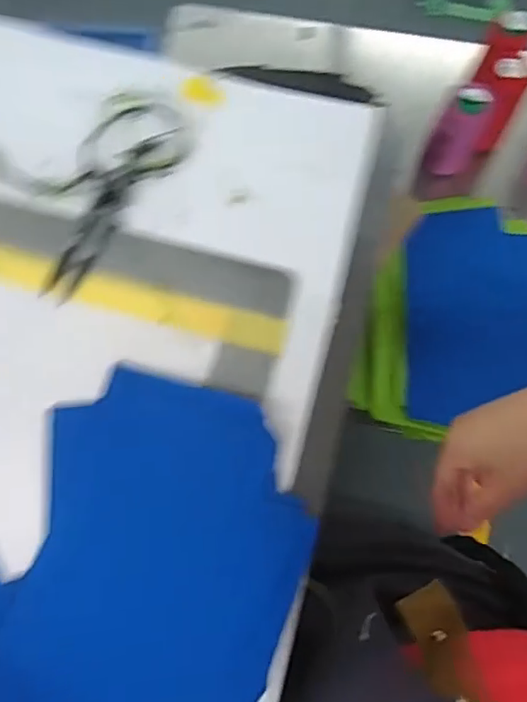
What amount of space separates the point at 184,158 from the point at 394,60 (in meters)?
0.456

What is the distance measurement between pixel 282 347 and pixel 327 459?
0.080 meters

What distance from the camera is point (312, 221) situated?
0.391m

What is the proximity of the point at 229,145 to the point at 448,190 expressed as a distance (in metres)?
0.421

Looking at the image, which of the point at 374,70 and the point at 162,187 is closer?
the point at 162,187

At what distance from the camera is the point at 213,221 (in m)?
0.394

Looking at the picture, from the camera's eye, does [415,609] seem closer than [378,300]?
Yes

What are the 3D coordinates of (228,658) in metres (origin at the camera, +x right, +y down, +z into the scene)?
(-0.021, 0.181, 0.321)

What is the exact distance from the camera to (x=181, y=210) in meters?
0.394

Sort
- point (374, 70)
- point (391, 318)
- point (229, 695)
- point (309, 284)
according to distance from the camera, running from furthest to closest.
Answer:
point (374, 70)
point (391, 318)
point (309, 284)
point (229, 695)

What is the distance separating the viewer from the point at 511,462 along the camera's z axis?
345mm

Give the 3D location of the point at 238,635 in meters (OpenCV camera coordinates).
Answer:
(-0.015, 0.170, 0.325)

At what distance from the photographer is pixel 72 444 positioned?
344 mm

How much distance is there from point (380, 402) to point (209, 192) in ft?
1.077

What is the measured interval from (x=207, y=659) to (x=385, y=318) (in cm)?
41.4

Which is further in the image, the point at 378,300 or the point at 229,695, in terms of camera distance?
the point at 378,300

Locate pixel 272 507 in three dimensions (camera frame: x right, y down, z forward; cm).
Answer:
(0.5, 9.7, 33.6)

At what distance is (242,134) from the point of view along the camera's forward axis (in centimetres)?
40.7

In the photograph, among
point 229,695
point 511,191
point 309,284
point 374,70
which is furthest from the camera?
point 511,191

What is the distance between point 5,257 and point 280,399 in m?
0.214

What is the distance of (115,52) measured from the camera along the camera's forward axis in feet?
1.412

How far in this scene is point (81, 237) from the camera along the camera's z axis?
0.381m

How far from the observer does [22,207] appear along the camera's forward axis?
382mm
